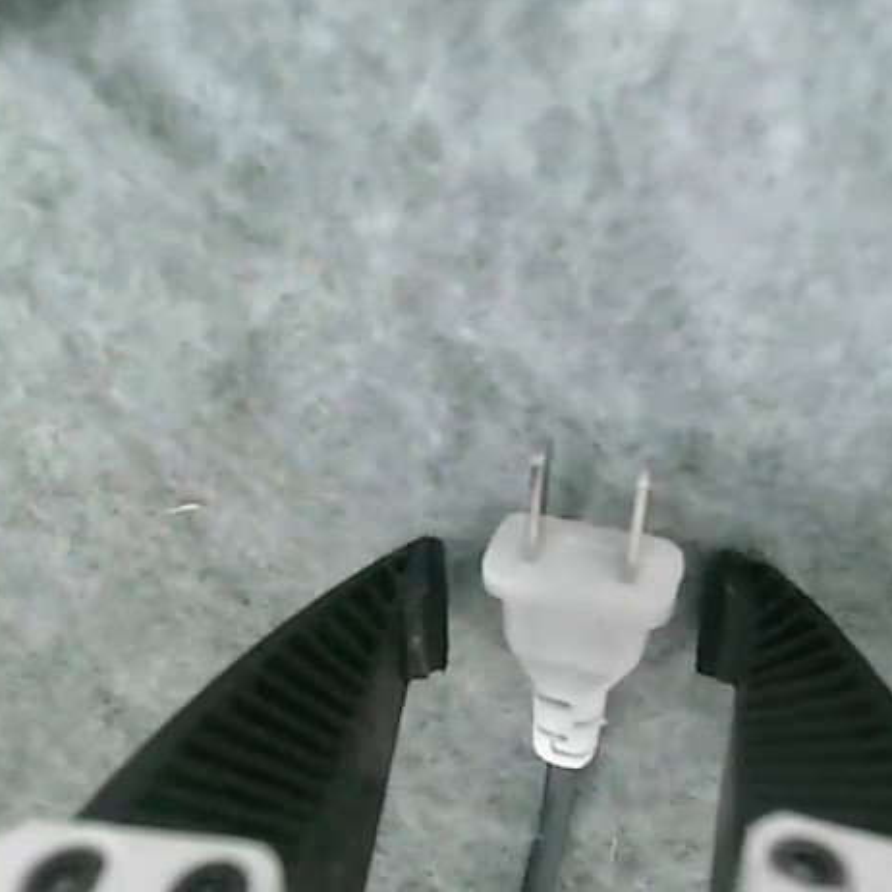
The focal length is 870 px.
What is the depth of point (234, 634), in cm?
14.5
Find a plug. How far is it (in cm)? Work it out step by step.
Location: (584, 578)
Opposite edges: (482, 559), (645, 643)
Span in pixels = sqrt((645 - 482)^2 + (643 - 559)^2) = 183 px
True span ≈ 2.6 cm
Depth = focal length * true span / span in pixels = 870 * 2.6 / 183 = 12.4 cm
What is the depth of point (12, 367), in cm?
12.6
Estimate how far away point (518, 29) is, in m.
0.097
